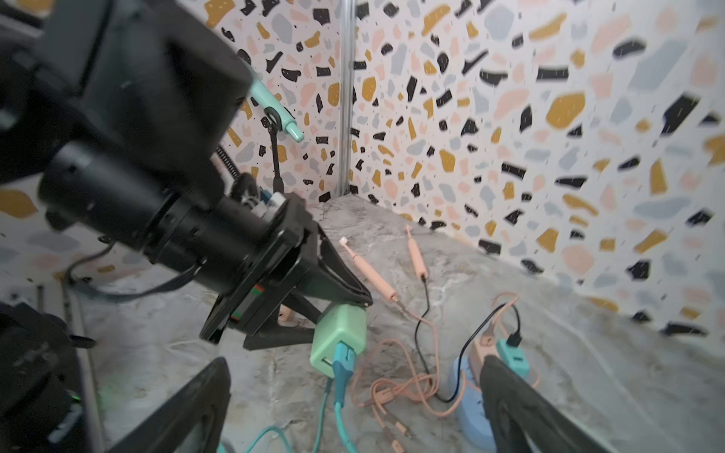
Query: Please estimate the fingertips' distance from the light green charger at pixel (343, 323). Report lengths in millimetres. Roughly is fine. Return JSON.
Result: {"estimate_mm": 82}
